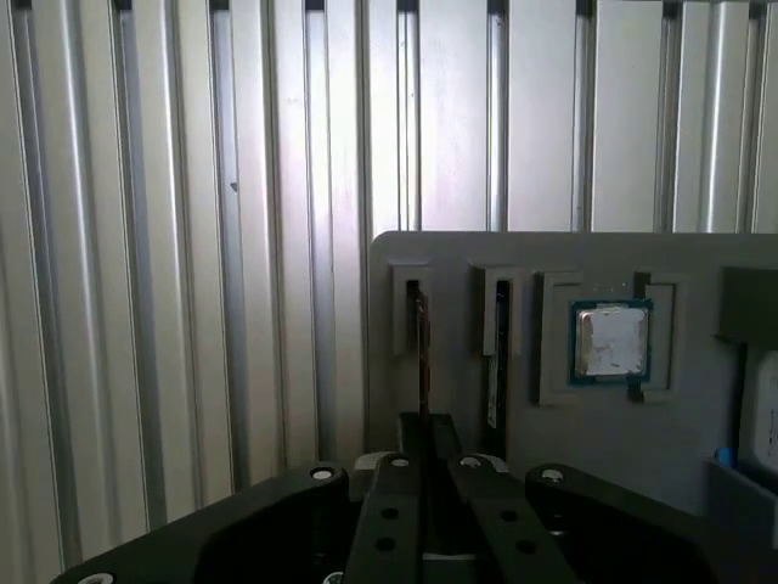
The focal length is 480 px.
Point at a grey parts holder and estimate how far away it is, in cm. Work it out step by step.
Location: (644, 437)
Edge pixels: (370, 369), (736, 373)
Apparent span = sqrt((736 - 370)**2 + (373 - 369)**2) = 366 px
Physical span ~ 16.6 cm
Distance from the camera = focal length * physical span / apparent span = 480 * 16.6 / 366 = 21.8 cm
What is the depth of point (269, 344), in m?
0.213
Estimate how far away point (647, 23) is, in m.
0.206
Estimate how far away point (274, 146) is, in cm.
20.4
